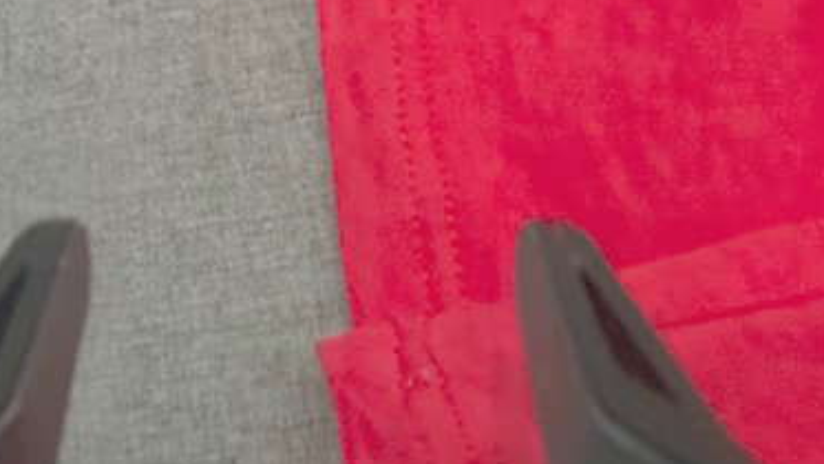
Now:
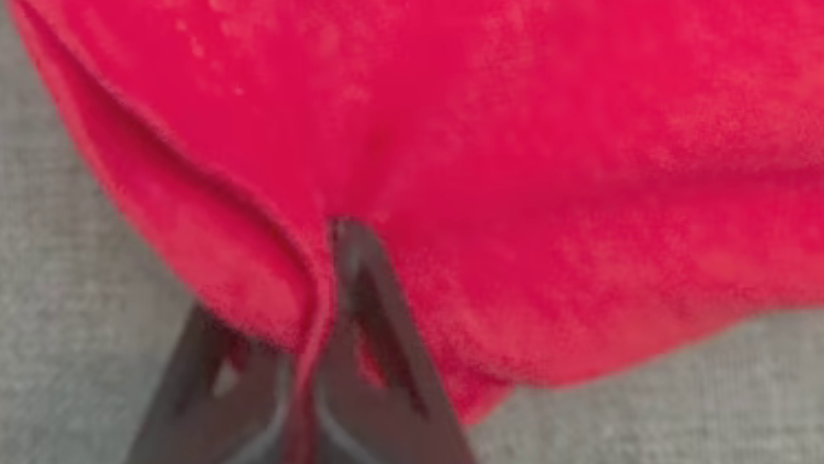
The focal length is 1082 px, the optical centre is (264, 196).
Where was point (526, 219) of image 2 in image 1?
out of view
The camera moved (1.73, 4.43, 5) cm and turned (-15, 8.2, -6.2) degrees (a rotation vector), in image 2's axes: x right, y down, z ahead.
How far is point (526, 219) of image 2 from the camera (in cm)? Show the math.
Same point in image 1: out of view, so can't triangulate
Estimated depth ~ 9.9 cm
